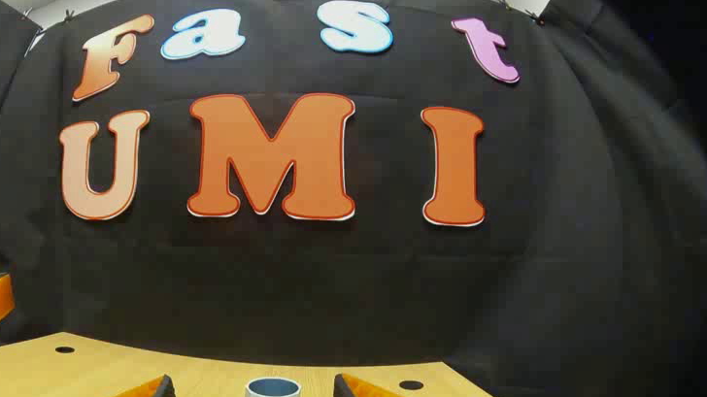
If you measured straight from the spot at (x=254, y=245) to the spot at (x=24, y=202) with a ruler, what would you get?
It comes to 62.9 cm.
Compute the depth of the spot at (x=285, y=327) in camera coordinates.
About 58.7 cm.
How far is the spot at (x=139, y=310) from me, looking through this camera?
It's roughly 52.7 cm from the lens.
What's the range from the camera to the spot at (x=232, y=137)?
58.5 cm, roughly.
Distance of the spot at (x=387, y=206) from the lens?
Approximately 63.4 cm.
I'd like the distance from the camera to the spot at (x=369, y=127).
It's 63.7 cm away.
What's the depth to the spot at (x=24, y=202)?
Somewhere near 45.2 cm.
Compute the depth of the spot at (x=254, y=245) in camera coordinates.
Somewhere near 58.6 cm.
